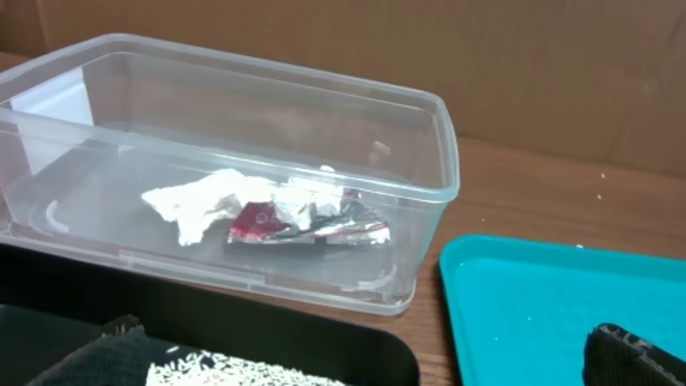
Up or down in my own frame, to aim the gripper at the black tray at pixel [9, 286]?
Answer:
down
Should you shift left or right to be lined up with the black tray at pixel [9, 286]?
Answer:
left
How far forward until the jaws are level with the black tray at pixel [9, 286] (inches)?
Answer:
5.5
